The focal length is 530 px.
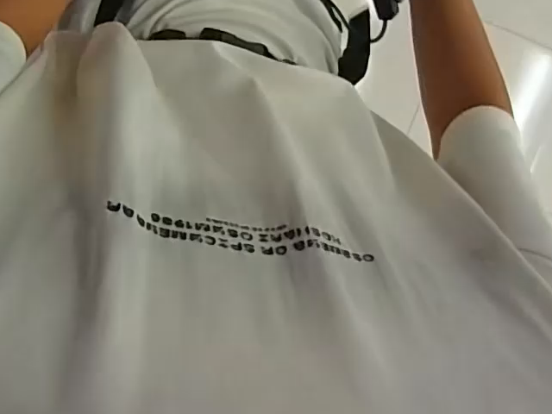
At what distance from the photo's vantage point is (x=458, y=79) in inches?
16.98

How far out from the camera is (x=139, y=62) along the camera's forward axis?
0.355 metres

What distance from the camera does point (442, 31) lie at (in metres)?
0.432

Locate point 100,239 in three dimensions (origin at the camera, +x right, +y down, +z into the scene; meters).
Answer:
(-0.074, 0.016, 0.221)

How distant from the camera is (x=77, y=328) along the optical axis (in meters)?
0.189

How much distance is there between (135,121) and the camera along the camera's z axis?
295 millimetres

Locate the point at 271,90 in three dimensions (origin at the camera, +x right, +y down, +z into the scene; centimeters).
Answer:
(-0.3, -8.2, 36.8)

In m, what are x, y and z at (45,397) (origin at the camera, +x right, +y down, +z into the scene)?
(-0.075, 0.070, 0.164)

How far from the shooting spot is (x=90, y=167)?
0.281 meters

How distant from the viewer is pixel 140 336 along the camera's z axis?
0.645 feet

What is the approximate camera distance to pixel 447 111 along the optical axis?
445 mm

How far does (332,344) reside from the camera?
0.223 metres
